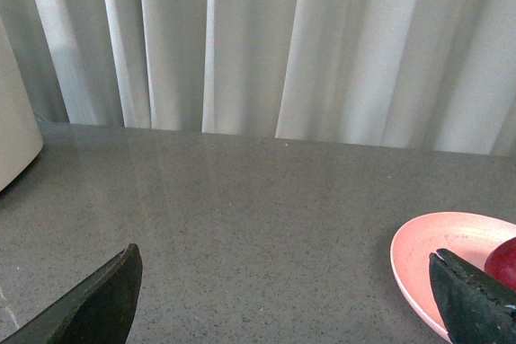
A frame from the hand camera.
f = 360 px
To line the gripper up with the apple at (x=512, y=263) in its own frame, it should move 9.9 in to the right and 6.9 in down.
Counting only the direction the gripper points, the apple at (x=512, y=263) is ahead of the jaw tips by 7.3 in.
